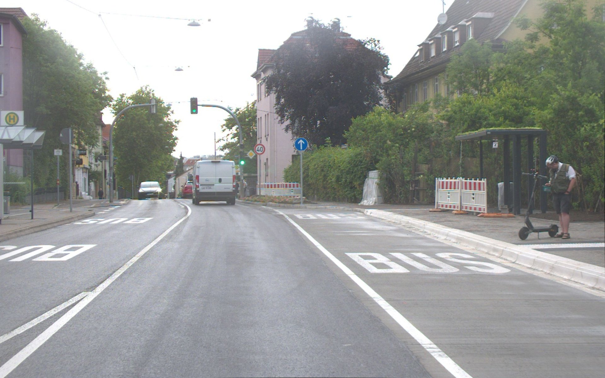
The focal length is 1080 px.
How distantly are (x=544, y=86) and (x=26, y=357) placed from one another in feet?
109

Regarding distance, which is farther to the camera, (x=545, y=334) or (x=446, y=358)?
(x=545, y=334)

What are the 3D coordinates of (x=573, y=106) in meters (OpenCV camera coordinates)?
(8.69, -2.50, 34.41)

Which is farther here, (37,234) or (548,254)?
(37,234)

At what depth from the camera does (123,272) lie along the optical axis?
16303mm

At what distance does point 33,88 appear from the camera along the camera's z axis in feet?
211

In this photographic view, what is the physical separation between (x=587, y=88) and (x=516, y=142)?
2.95 metres

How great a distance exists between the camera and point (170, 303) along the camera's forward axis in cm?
1275

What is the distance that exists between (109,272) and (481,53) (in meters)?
33.8

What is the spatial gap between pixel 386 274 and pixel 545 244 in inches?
201

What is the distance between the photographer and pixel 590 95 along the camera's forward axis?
34106 millimetres

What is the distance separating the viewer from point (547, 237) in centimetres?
2173

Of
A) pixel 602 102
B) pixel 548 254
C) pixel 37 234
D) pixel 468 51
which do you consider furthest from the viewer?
pixel 468 51

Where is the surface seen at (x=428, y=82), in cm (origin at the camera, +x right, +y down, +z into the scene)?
(784, -625, 6634)

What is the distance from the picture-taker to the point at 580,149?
3362 cm

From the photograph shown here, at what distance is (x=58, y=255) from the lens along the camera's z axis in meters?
19.7

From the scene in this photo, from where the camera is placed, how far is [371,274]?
16.1 meters

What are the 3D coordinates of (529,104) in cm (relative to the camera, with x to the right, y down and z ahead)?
(849, -298, 4003)

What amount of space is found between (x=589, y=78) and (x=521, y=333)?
2738 centimetres

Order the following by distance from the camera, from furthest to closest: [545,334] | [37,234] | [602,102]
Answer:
[602,102] > [37,234] > [545,334]

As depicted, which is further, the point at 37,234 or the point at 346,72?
the point at 346,72

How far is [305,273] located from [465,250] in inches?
233

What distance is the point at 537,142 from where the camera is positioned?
36.8m
